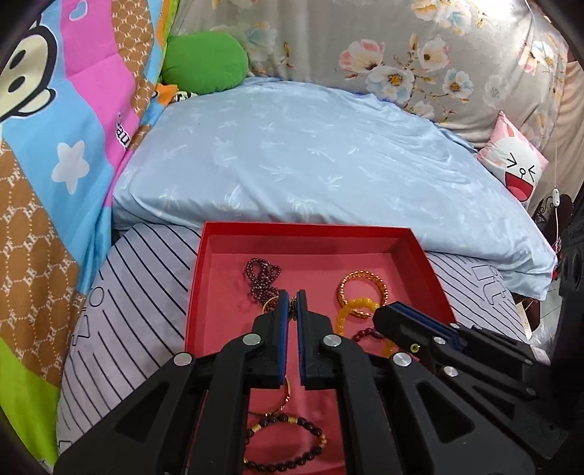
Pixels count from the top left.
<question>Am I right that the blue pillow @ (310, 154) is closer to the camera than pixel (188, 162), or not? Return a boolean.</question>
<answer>False</answer>
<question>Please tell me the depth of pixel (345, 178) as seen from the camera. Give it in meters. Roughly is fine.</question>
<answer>0.33</answer>
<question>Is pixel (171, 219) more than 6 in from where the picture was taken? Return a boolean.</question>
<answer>True</answer>
